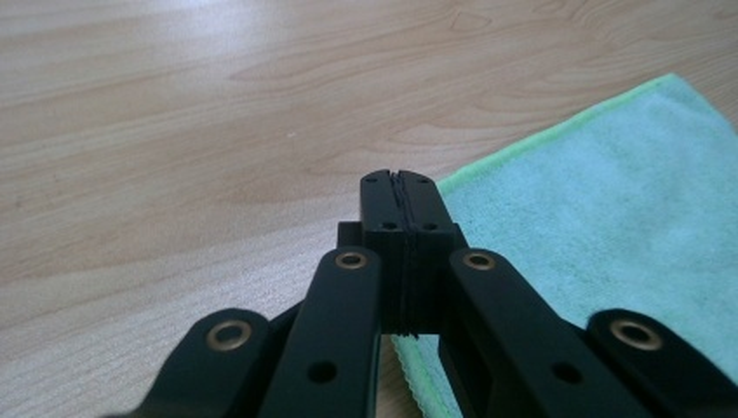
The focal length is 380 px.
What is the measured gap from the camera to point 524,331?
58 mm

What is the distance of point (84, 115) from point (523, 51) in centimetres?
21.6

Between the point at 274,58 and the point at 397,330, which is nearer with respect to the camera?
the point at 397,330

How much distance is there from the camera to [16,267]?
4.38 inches

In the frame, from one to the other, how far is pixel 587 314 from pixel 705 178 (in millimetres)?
128

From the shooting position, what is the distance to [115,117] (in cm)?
14.1

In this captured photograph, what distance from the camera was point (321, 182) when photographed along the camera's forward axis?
0.483 feet

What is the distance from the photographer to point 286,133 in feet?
0.51

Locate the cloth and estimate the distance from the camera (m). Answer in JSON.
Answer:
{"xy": [601, 201], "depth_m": 0.175}

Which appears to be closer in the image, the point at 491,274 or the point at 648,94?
the point at 491,274

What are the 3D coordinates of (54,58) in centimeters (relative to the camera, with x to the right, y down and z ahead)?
(-12.3, -5.9, 14.6)

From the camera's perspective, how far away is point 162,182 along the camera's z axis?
0.437ft

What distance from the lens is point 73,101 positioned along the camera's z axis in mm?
140

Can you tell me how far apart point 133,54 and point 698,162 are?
11.07 inches

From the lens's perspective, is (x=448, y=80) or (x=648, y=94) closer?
(x=448, y=80)

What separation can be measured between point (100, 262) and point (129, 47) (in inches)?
3.71

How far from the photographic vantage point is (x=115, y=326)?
0.11 meters

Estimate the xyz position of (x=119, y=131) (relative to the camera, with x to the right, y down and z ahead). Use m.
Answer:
(-0.092, -0.029, 0.138)
